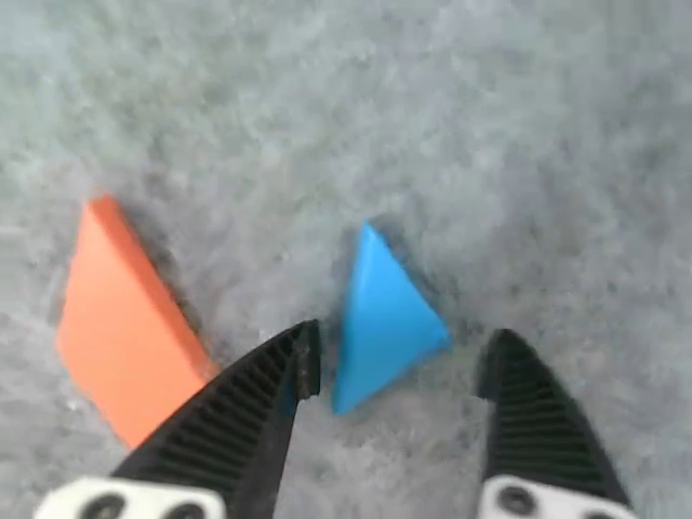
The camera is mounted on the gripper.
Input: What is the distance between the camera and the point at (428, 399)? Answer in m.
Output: Looks like 0.139 meters.
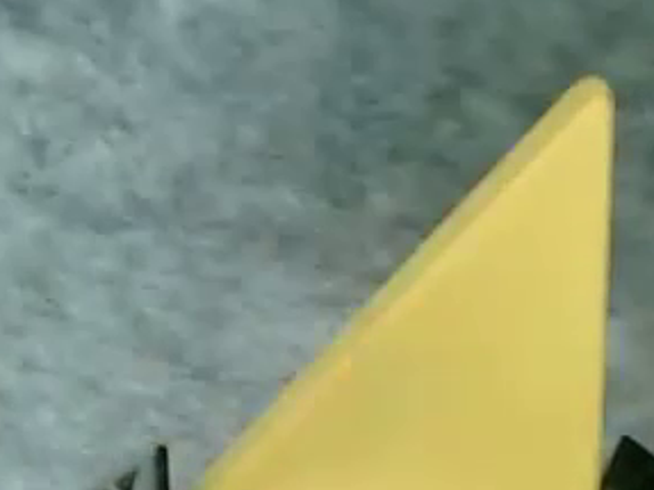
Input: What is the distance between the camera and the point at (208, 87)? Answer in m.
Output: Looks like 0.149 meters.
